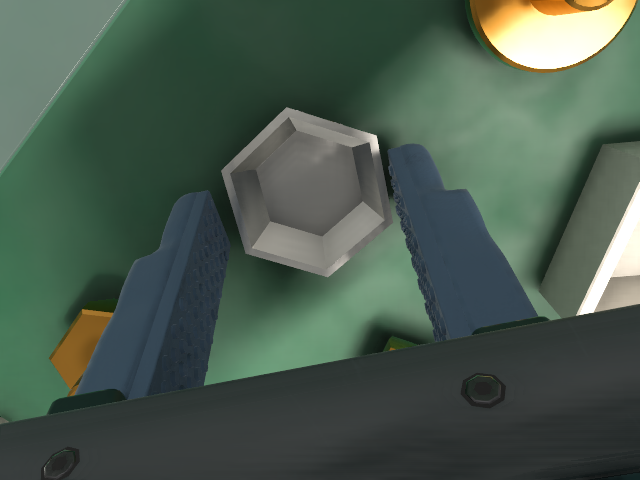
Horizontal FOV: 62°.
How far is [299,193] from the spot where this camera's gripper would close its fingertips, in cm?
1.3

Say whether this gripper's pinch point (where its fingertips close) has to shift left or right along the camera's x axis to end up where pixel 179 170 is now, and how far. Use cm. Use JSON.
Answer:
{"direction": "left", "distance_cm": 3.9}

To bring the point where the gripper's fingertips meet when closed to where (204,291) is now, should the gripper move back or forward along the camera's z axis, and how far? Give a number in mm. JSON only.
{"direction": "back", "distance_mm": 27}

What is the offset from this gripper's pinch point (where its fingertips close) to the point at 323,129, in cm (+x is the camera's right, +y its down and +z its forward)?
(0.5, -1.9, -0.6)

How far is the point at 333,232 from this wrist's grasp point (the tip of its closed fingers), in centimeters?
1.9

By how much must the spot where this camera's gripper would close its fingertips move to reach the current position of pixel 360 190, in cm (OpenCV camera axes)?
(1.7, -0.4, 1.2)

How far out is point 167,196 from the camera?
0.17m

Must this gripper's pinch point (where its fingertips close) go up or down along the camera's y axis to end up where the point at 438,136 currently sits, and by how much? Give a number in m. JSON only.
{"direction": "up", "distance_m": 0.020}

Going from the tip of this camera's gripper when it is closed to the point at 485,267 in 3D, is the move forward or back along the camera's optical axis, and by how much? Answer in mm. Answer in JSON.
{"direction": "back", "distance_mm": 58}

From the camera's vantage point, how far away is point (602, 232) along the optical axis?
0.15 m

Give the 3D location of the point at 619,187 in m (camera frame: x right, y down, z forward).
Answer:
(0.082, -0.014, 0.146)

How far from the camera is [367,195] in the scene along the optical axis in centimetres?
16.0

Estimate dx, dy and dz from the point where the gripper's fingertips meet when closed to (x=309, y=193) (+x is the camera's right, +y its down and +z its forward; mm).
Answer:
(1, -3, 12)

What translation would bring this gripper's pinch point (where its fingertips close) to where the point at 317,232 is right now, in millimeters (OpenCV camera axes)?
(3, 9, 17)

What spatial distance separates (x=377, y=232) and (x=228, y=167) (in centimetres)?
4.7

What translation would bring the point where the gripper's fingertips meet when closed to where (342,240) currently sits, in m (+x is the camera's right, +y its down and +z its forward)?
(0.011, 0.012, 0.009)

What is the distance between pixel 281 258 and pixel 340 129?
4.2 cm

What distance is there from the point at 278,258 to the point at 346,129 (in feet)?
0.14

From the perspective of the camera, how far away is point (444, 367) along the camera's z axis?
0.204ft

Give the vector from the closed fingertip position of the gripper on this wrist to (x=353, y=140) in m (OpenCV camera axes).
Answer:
(0.014, -0.016, -0.003)
